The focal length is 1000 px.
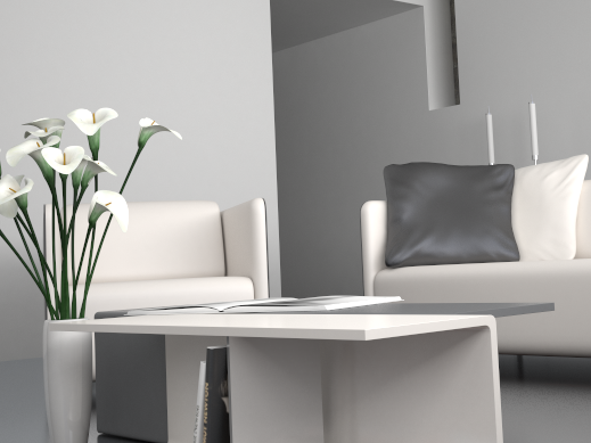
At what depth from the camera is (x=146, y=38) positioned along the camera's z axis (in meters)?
5.84

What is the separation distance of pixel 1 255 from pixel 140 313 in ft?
10.3

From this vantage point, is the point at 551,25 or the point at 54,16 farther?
the point at 551,25

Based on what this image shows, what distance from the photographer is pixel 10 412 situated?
3225 mm

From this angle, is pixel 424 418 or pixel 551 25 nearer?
pixel 424 418

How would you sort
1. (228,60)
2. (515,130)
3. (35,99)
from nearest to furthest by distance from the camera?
(35,99), (228,60), (515,130)

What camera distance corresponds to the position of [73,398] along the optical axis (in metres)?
2.39

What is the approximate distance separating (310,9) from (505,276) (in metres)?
4.19

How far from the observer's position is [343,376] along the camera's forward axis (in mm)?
1902

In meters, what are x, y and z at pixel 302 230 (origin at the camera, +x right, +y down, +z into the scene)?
(0.06, 0.07, 8.43)

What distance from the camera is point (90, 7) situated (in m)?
5.64

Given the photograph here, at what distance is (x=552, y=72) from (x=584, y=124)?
17.0 inches

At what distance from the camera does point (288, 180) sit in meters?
8.58

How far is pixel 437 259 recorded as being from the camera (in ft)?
13.1

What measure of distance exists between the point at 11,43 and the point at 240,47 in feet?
4.77

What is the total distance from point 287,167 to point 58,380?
20.6ft

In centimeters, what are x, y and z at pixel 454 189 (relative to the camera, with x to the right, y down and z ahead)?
(66, -13, 412)

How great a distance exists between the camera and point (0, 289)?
207 inches

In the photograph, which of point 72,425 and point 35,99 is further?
point 35,99

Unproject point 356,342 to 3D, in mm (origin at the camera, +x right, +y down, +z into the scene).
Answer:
(115, 223, 1872)

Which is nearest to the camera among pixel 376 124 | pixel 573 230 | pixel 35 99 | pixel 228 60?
pixel 573 230

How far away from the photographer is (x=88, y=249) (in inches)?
159

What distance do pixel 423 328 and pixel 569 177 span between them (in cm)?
270
